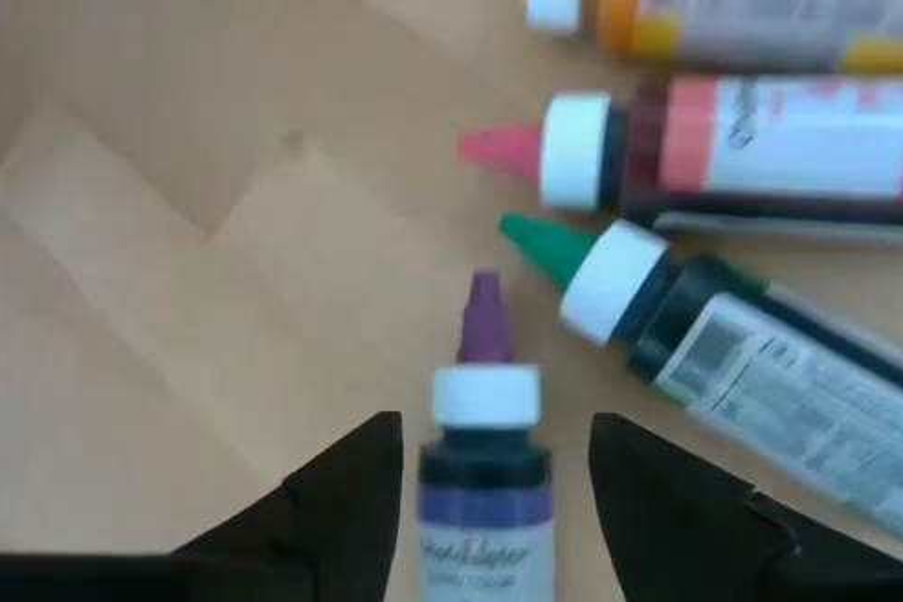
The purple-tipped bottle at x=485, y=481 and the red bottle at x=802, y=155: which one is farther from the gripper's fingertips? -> The red bottle
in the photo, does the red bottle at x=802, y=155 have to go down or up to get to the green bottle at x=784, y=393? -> Down
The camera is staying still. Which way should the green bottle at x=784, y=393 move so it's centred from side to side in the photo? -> Left
